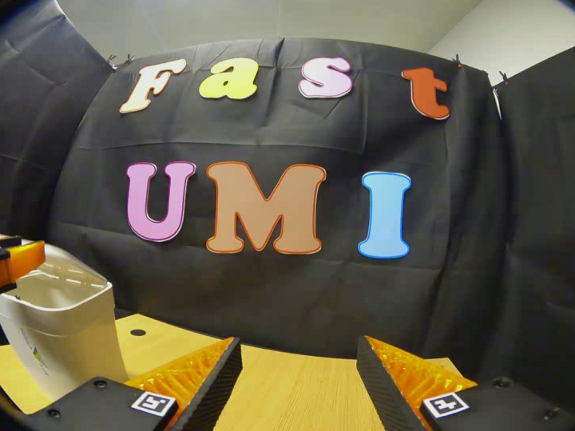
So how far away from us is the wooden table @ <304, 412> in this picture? Approximately 0.344 m.
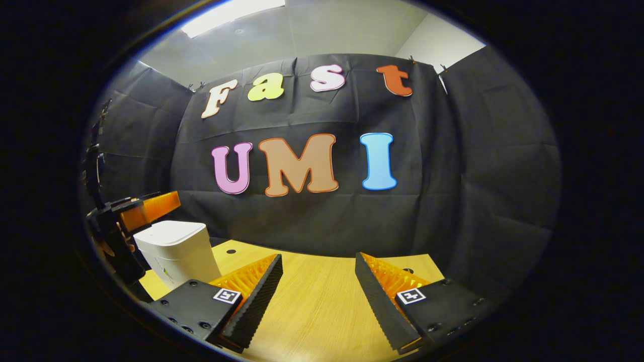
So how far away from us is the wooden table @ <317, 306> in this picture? Approximately 0.347 m.
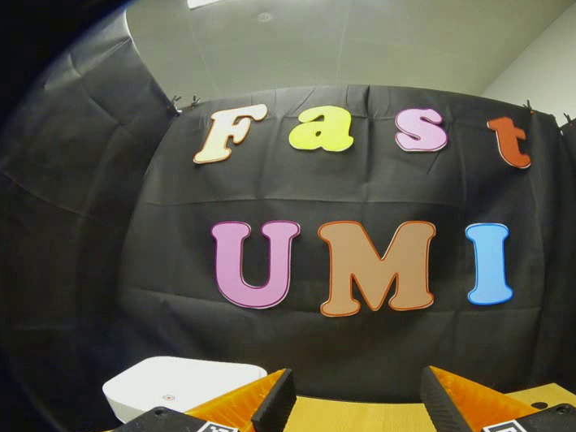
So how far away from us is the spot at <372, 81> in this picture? Approximately 1.853 m.
